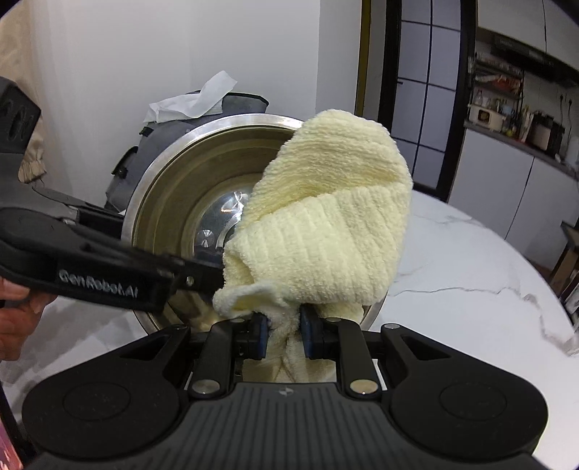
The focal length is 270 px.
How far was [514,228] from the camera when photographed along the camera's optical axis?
4.188ft

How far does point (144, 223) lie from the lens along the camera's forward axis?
0.419ft

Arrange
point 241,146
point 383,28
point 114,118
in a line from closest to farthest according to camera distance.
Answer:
point 241,146 < point 114,118 < point 383,28

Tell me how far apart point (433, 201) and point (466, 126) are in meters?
1.377

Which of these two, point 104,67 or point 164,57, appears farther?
point 164,57

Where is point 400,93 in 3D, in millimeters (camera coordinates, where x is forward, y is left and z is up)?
(1789, -928, 1245)

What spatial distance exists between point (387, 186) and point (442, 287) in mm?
164

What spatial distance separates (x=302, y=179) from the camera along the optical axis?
0.402 ft

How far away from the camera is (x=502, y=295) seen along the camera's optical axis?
208 millimetres

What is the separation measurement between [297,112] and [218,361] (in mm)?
629

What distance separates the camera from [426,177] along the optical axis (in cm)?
202.5

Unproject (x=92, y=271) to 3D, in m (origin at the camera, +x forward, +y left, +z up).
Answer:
(0.082, 0.073, -0.009)

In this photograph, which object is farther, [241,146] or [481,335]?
[481,335]

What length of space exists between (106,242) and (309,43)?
1.971 feet

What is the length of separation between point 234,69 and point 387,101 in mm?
1746

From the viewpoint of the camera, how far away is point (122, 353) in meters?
0.064

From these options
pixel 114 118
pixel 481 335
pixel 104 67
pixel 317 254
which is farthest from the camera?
pixel 114 118

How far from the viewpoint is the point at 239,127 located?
13.0 cm

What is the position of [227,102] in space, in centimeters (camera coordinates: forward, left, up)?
(56.5, 14.1, 34.1)

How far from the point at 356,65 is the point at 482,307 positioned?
728mm

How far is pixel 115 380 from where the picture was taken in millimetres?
50

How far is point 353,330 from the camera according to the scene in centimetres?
8.9
